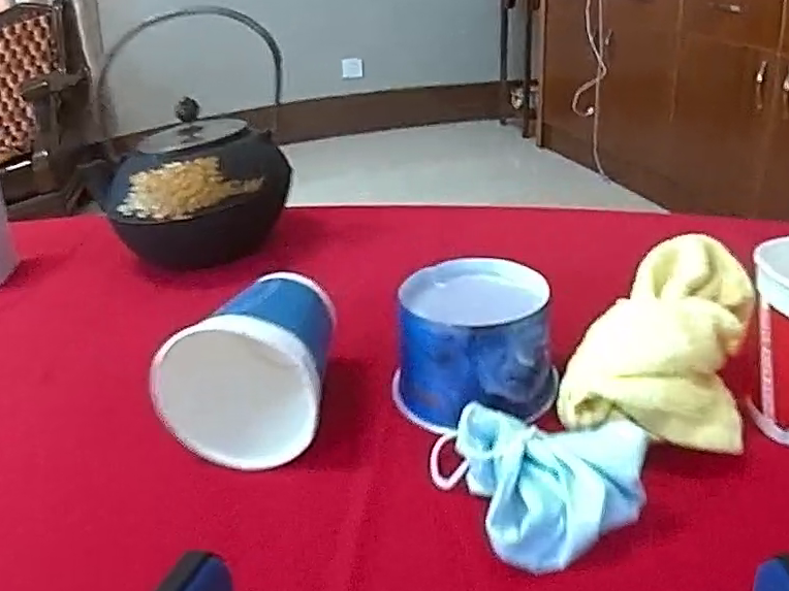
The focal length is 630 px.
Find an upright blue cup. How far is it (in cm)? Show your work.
Position in the image: (476, 340)
Opposite edges: (397, 351), (549, 340)
Apparent size = sqrt((549 - 397)**2 + (351 - 340)**2) = 152 px
Actual size ~ 6.8 cm
Depth = focal length * actual size / apparent size = 630 * 6.8 / 152 = 28.2 cm
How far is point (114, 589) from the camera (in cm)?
20.1
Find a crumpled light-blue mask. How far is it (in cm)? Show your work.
Position in the image: (559, 490)
Opposite edges: (466, 484), (644, 504)
Apparent size = sqrt((644 - 466)**2 + (504 - 484)**2) = 179 px
Actual size ~ 6.6 cm
Depth = focal length * actual size / apparent size = 630 * 6.6 / 179 = 23.2 cm
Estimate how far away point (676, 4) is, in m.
1.474
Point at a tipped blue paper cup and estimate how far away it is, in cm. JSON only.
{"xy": [246, 371], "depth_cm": 24.1}
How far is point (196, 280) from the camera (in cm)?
41.7
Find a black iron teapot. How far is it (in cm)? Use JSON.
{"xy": [194, 196], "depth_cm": 37.8}
